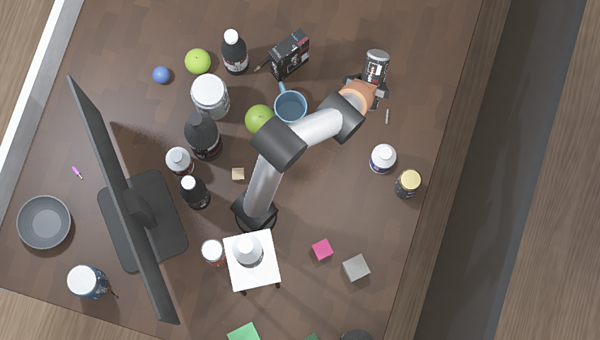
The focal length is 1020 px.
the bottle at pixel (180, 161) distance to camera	7.8 feet
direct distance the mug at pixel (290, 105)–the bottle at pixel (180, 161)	1.1 feet
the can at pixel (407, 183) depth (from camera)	7.7 feet
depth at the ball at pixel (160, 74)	8.2 feet
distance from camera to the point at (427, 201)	11.2 feet
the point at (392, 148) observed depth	7.9 feet
